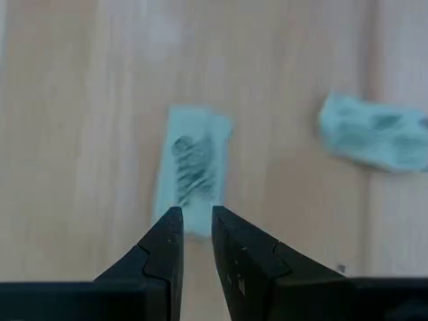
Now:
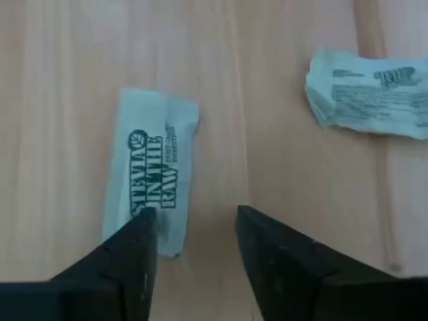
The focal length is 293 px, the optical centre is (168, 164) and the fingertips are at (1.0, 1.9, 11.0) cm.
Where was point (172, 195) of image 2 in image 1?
[208, 192]
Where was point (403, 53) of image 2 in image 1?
[395, 100]
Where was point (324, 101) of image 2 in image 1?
[331, 133]
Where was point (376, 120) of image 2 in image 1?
[366, 152]
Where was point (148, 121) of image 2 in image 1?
[192, 130]
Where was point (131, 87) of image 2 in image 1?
[179, 102]
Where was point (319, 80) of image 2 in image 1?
[329, 116]
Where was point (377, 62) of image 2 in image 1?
[372, 108]
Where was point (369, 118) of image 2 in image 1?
[362, 150]
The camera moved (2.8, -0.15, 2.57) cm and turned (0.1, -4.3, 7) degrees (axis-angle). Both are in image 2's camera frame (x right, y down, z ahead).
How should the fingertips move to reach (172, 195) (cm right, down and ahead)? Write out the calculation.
Same point in image 1: (208, 192)
Lens distortion: small
Corrected for the turn = (208, 192) rotated by (-0.1, 4.3, -7) degrees = (234, 186)
Parallax in x = 234 - 172 = 62 px
Pixels from centre = 234 - 168 = 66 px
Depth = (focal length * move right - pixels from centre * move ahead) / parallax = (293 * 2.8 - 66 * 2.57) / 62 = (820.4 - 169.62) / 62 = 650.78 / 62 = 10.5 cm
Right of the camera = (x - centre x) * depth / focal length = (172 - 168) * 10.5 / 293 = 0.1 cm
Down from the camera = (y - centre y) * depth / focal length = (195 - 164) * 10.5 / 293 = 1.1 cm
Offset = (right, down, depth) - fingertips = (0.1, 1.1, 10.5) - (1.0, 1.9, 11.0) = (-0.9, -0.8, -0.5) cm
Between the fingers? yes
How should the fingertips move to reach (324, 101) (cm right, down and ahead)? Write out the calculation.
Same point in image 1: (331, 133)
Lens distortion: small
Corrected for the turn = (331, 133) rotated by (-0.1, 4.3, -7) degrees = (356, 110)
Parallax in x = 356 - 324 = 32 px
Pixels from centre = 356 - 168 = 188 px
Depth = (focal length * move right - pixels from centre * move ahead) / parallax = (293 * 2.8 - 188 * 2.57) / 32 = (820.4 - 483.16) / 32 = 337.24 / 32 = 10.5 cm
Right of the camera = (x - centre x) * depth / focal length = (324 - 168) * 10.5 / 293 = 5.6 cm
Down from the camera = (y - centre y) * depth / focal length = (101 - 164) * 10.5 / 293 = -2.3 cm
Offset = (right, down, depth) - fingertips = (5.6, -2.3, 10.5) - (1.0, 1.9, 11.0) = (4.6, -4.2, -0.5) cm
Between the fingers? no
